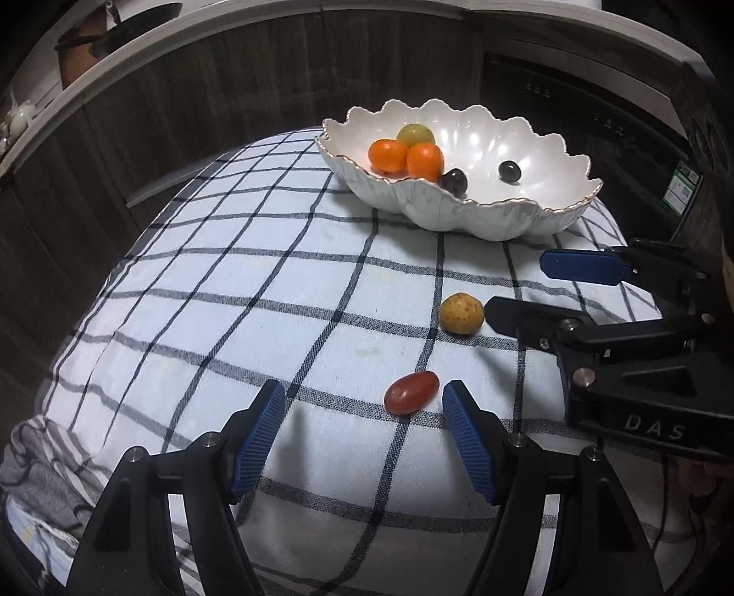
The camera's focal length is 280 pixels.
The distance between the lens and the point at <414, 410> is 132mm.
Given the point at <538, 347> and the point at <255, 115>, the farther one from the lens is the point at <255, 115>.
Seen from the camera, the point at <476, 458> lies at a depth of 77mm.
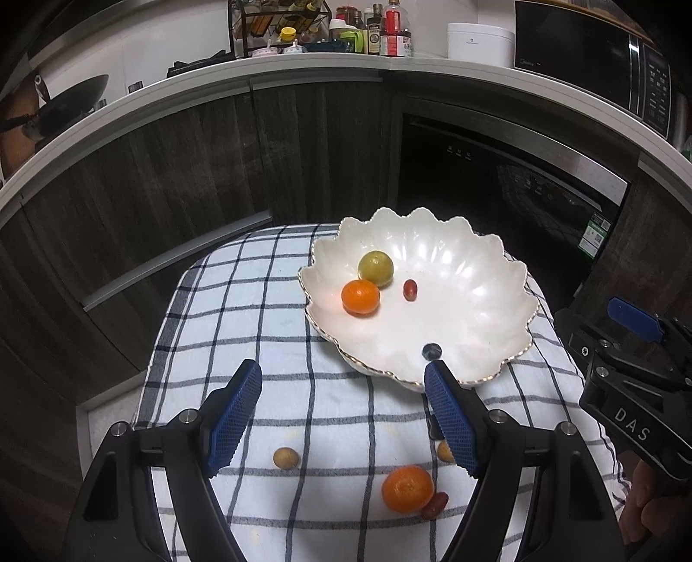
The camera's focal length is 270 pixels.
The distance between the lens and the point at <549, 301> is 481mm.
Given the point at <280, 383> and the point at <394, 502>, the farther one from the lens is the point at <280, 383>.
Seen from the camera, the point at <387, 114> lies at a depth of 625mm.
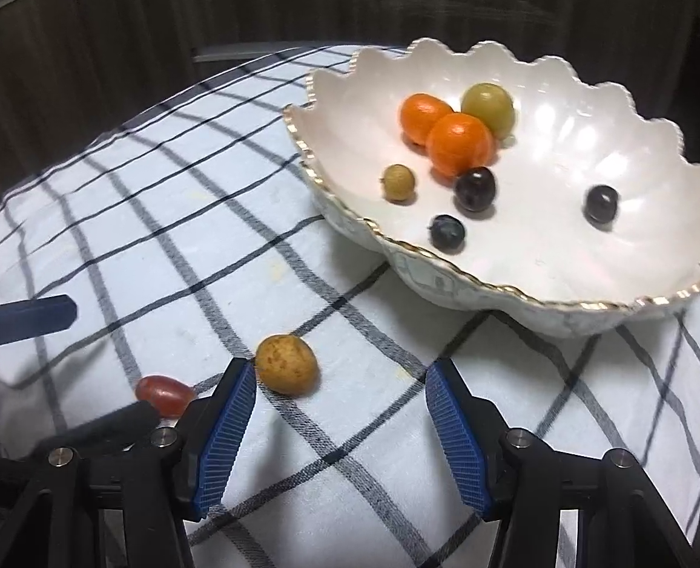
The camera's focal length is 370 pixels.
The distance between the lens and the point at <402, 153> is 260mm.
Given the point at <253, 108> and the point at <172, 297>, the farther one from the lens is the point at <253, 108>.
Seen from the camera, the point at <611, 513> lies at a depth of 51mm.
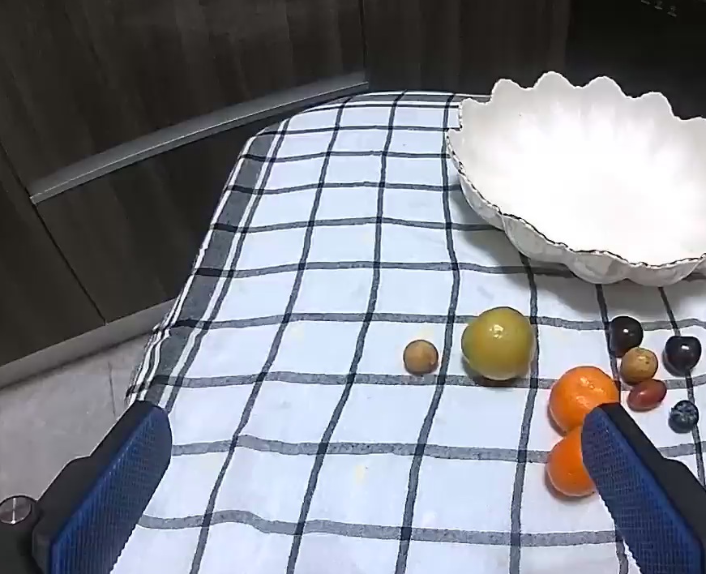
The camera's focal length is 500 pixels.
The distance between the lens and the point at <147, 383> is 342mm.
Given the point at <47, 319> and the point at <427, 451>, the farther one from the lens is the point at <47, 319>.
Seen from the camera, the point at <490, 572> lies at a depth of 236mm.
